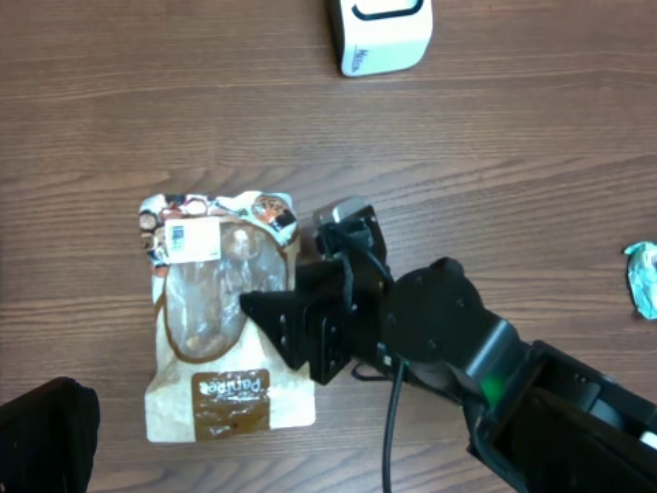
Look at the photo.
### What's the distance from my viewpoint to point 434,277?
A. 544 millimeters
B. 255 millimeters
B

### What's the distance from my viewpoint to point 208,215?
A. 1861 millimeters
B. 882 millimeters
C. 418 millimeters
C

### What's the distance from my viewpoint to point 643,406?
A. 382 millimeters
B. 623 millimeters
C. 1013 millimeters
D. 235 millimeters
D

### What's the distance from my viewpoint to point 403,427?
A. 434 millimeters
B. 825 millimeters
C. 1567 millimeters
A

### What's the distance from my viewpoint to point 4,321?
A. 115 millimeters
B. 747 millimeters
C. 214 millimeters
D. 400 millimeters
D

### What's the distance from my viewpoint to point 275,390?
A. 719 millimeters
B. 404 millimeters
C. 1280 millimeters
B

